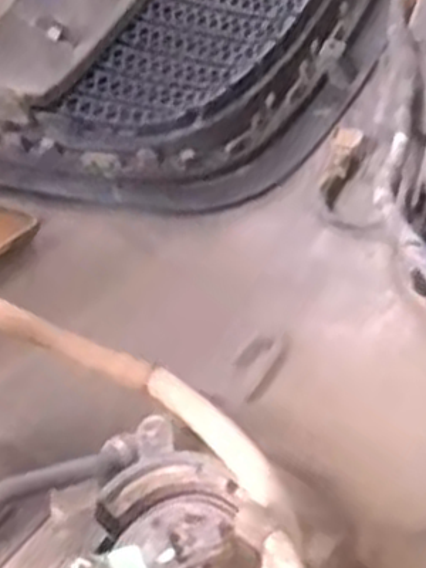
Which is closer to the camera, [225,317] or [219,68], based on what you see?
[225,317]

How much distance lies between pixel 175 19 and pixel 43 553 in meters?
0.511

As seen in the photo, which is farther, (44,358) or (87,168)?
(87,168)

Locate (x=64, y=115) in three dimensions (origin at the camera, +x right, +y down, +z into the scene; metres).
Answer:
(-0.119, -0.134, 0.783)

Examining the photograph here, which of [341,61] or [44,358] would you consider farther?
[341,61]

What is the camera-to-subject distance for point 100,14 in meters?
0.861

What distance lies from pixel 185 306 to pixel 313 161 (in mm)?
213

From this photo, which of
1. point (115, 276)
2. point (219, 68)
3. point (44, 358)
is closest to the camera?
point (44, 358)

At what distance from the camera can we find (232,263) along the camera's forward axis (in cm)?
77.0

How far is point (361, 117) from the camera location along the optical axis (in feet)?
3.001

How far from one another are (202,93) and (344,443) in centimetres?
33.4

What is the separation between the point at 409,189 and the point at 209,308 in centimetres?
20.4

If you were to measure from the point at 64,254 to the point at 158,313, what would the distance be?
0.085m

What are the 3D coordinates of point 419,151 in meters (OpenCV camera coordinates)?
(0.177, -0.114, 0.853)

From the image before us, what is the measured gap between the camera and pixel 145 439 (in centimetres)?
45.9

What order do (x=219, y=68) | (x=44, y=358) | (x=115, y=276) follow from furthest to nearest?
1. (x=219, y=68)
2. (x=115, y=276)
3. (x=44, y=358)

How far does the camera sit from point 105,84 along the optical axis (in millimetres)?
824

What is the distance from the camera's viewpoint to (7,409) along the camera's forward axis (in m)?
0.630

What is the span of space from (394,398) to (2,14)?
0.436m

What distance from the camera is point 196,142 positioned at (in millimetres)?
822

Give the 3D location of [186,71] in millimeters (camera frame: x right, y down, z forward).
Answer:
(-23, -184, 852)

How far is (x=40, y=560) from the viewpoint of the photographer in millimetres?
567

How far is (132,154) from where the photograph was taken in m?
0.800
